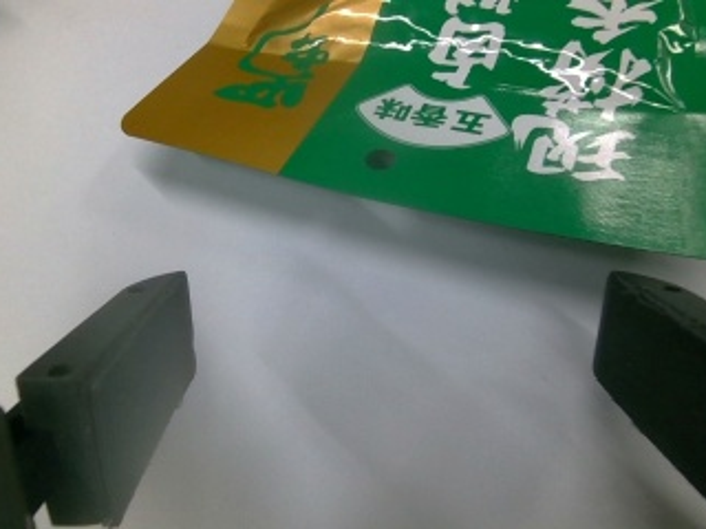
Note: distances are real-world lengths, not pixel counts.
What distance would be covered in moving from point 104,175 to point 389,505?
138mm

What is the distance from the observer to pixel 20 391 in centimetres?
6.0

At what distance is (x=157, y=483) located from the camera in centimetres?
11.9

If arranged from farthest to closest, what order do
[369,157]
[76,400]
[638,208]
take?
[369,157] > [638,208] > [76,400]

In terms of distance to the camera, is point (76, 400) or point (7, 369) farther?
point (7, 369)

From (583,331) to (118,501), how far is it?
102 mm

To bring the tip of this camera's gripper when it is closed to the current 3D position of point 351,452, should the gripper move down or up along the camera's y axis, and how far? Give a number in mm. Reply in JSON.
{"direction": "down", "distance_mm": 39}

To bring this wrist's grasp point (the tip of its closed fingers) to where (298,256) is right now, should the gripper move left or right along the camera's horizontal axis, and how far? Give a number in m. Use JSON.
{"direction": "left", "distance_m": 0.024}

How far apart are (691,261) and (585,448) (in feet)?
0.171

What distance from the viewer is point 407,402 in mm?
116

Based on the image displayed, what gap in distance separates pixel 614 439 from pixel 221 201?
12.3cm

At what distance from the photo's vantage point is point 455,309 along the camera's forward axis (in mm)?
123

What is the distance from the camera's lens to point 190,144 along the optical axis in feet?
0.466

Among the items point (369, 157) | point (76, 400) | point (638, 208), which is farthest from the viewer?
point (369, 157)

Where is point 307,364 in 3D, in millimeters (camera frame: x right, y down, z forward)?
(-12, 26, 125)

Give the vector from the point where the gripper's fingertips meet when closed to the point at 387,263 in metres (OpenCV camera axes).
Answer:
(0.001, -0.007, 0.019)

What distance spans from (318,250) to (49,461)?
8.6 centimetres

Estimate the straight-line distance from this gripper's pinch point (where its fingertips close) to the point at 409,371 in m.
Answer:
0.022

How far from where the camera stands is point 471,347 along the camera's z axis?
119 mm

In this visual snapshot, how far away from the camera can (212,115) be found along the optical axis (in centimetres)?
14.7

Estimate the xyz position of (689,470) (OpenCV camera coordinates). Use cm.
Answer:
(5.0, 3.1, 7.1)

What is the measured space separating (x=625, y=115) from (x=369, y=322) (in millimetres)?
85

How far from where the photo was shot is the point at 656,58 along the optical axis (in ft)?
0.409

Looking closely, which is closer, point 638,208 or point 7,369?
point 638,208

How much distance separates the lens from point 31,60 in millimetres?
197

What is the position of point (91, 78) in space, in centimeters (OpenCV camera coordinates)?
(-10.2, -7.3, 18.5)

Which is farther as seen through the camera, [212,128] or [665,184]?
[212,128]
